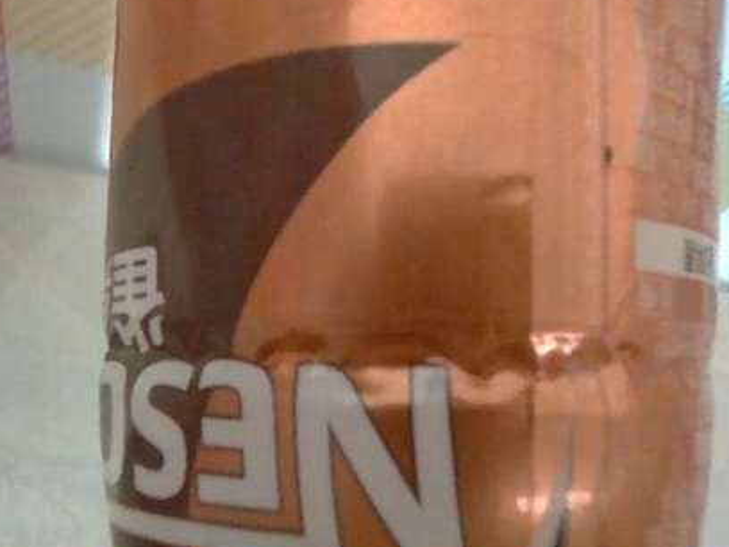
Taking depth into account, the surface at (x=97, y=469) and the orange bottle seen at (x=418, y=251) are 35 cm apart.
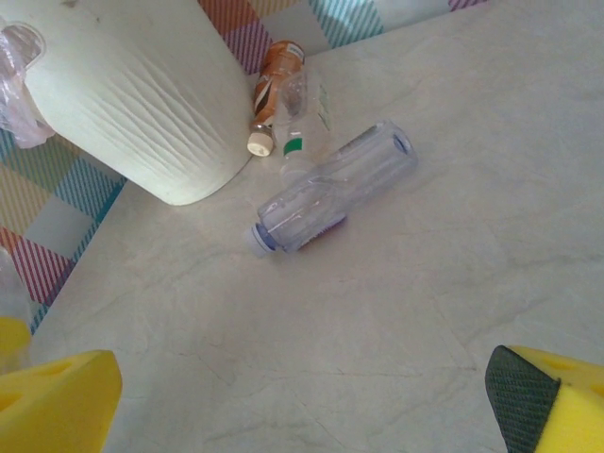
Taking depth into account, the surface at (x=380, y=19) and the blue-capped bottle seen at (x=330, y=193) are 31 cm apart.
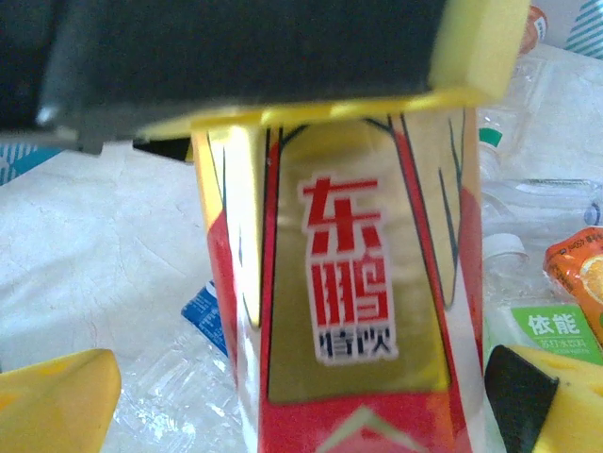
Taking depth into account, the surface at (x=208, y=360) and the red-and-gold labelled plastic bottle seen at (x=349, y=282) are 26 cm apart.
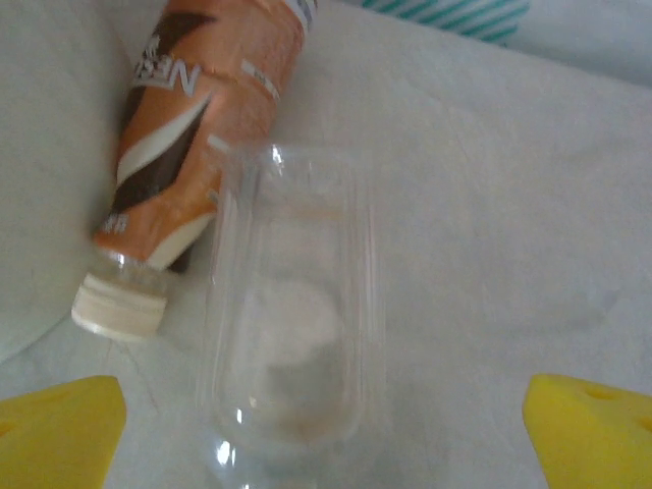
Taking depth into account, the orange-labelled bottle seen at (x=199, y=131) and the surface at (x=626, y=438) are 14 cm apart.
